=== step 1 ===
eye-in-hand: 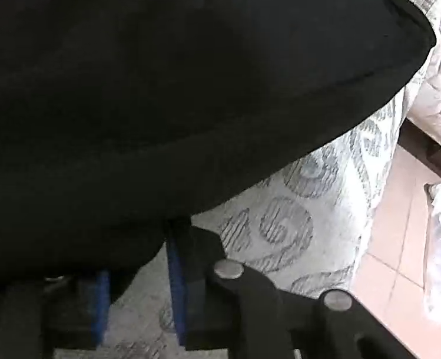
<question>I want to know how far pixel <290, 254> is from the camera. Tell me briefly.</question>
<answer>Roughly 14.7 centimetres.</answer>
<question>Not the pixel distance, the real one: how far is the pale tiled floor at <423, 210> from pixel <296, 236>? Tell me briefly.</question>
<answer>About 106.5 centimetres apart.</answer>
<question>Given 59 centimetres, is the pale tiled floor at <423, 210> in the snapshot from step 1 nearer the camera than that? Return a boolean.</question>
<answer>False</answer>
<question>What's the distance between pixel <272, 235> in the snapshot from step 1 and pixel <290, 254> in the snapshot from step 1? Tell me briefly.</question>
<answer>I'd say 1.1 centimetres.</answer>
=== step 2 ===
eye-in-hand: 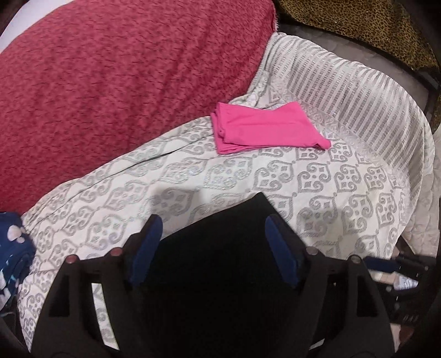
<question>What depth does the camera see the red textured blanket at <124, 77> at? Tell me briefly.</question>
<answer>About 28.4 centimetres from the camera.</answer>
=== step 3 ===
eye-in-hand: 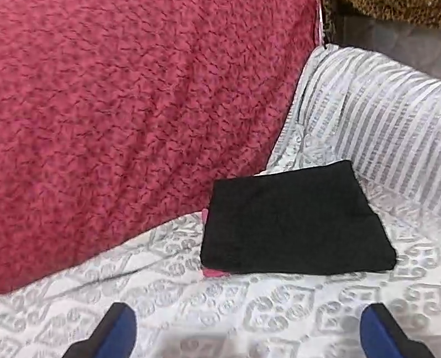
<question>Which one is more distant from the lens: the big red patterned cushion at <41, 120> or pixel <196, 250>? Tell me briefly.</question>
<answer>Probably pixel <196, 250>.</answer>
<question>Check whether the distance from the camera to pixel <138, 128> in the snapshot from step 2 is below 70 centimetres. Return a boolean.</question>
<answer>True</answer>
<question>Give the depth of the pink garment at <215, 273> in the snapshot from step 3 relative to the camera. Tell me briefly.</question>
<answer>Depth: 48.4 centimetres.</answer>
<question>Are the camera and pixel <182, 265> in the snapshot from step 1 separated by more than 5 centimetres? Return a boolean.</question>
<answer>True</answer>
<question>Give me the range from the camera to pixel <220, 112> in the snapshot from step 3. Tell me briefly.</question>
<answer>It's 59.5 centimetres away.</answer>
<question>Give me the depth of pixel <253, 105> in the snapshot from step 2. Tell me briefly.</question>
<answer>I'd estimate 47.5 centimetres.</answer>
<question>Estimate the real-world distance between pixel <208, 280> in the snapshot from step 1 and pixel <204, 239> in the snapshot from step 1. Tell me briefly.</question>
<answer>Estimated: 2.0 centimetres.</answer>
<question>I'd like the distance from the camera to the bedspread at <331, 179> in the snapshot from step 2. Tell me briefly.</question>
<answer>I'd say 27.7 centimetres.</answer>
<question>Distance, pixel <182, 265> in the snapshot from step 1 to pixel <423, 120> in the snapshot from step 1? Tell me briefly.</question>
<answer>Best guess: 101.8 centimetres.</answer>
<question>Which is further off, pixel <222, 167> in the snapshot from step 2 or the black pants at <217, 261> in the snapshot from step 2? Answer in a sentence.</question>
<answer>Pixel <222, 167> in the snapshot from step 2 is the farther one.</answer>
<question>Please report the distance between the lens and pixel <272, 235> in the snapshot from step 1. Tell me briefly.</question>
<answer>Roughly 14.9 centimetres from the viewpoint.</answer>
